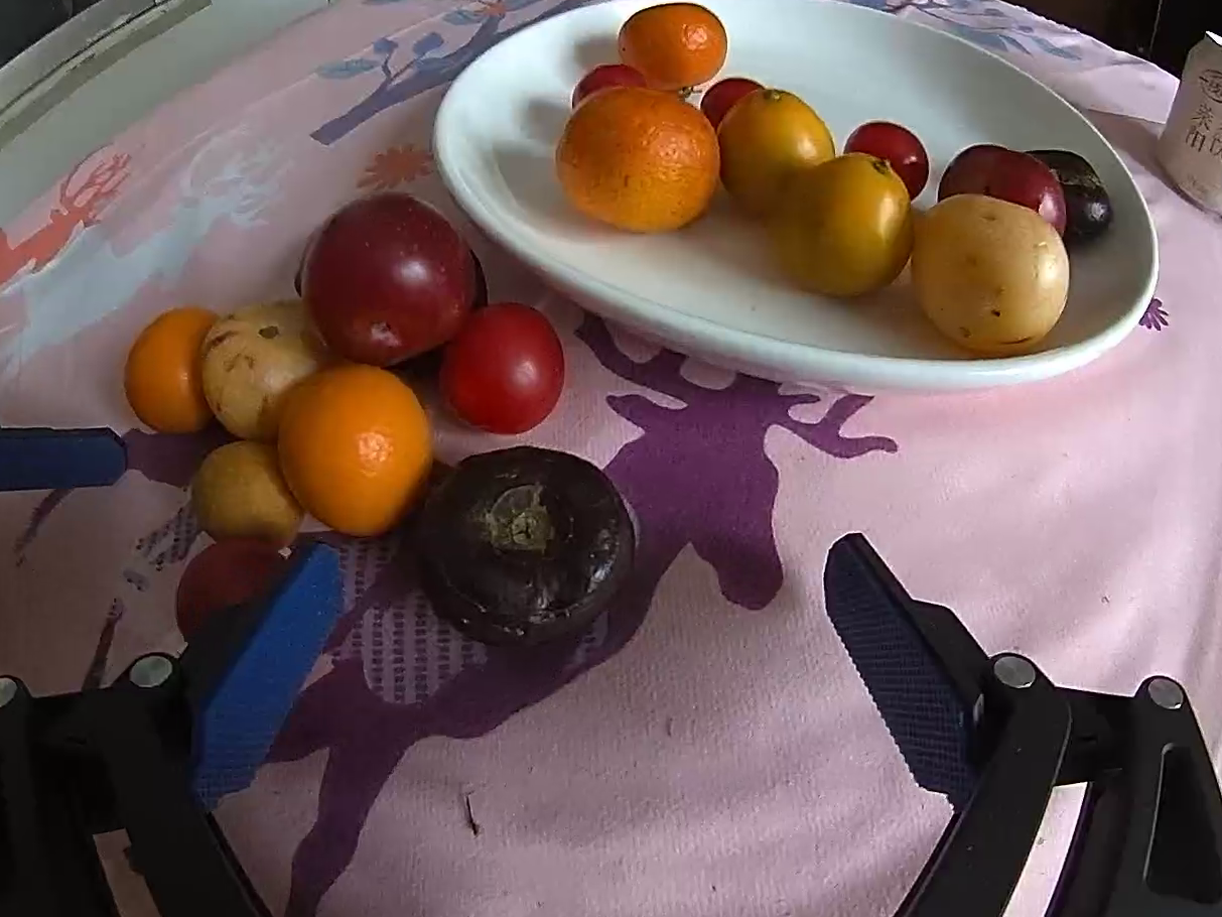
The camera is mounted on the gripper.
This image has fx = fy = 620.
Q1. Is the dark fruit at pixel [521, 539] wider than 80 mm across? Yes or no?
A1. No.

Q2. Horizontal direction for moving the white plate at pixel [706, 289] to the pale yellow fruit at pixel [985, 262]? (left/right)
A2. right

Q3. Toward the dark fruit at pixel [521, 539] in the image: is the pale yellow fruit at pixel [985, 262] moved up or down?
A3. down

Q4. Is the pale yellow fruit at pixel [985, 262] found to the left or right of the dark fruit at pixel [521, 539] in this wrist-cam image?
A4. right

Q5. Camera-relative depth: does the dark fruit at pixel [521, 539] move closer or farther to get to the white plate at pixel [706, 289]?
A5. farther

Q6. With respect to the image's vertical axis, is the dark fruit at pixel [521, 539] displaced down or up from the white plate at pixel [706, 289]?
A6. down

